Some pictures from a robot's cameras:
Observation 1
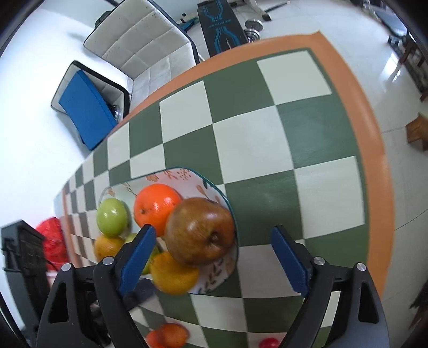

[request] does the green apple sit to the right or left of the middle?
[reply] Left.
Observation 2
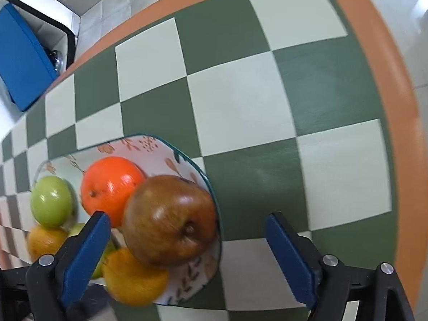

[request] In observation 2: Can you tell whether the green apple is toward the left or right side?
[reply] Left.
